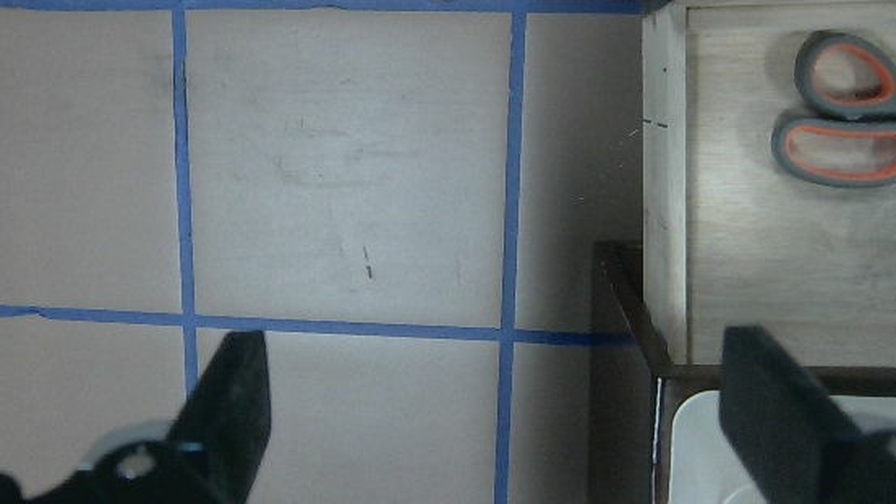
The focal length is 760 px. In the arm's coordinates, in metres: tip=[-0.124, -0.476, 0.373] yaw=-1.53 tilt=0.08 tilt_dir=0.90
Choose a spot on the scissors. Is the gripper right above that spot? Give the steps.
Scissors: at (878, 122)
Going straight down, the gripper lands at: (503, 124)
Offset right in the picture ≈ 0.193 m
Offset up in the picture ≈ 0.015 m
Picture right, in the arm's axes = (cos(yaw), sin(yaw)) = (cos(-1.53), sin(-1.53)) = (0.041, -0.999)
Picture up, in the arm's axes = (-sin(yaw), cos(yaw)) = (0.999, 0.041)
Move = offset right × picture right + offset up × picture up = 0.193 × (0.041, -0.999) + 0.015 × (0.999, 0.041) = (0.023, -0.192) m
New position = tip + move = (-0.124, -0.476) + (0.023, -0.192) = (-0.101, -0.668) m
Distance to move = √(0.023² + (-0.192)²) = 0.193 m
Lined up (within 0.02 m)? 0.193 ≥ 0.02, so no
